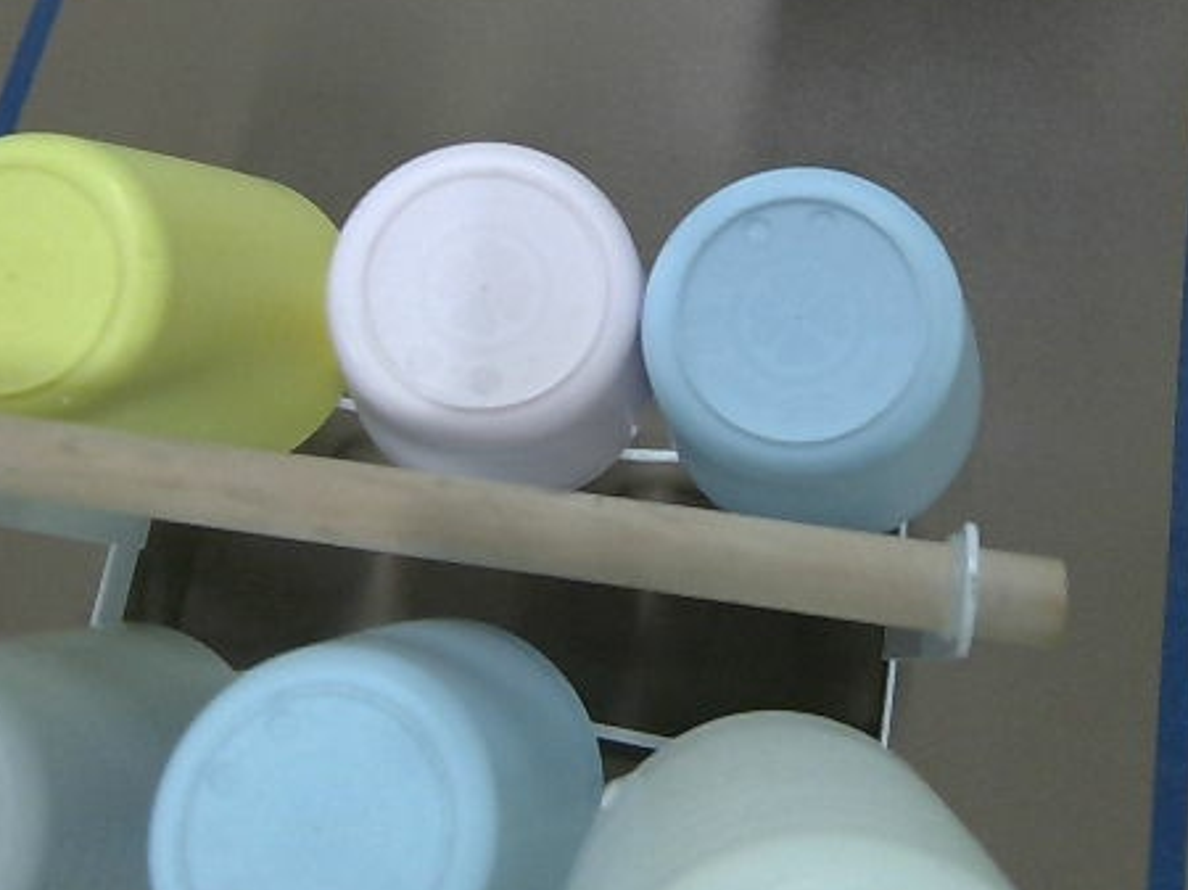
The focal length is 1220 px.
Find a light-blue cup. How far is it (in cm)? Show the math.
Position in the image: (811, 349)
Edge pixels: (645, 349), (975, 349)
Span in the image = 975 - 645 = 330 px
Real span ~ 5.9 cm
Depth = focal length * real span / span in the image = 1220 * 5.9 / 330 = 21.8 cm
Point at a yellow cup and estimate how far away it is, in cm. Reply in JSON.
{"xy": [72, 278], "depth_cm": 22.8}
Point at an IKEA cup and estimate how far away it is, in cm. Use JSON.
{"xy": [6, 759], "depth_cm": 20.5}
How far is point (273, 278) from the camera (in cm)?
26.6
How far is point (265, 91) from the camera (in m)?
0.42
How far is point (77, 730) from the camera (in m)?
0.22
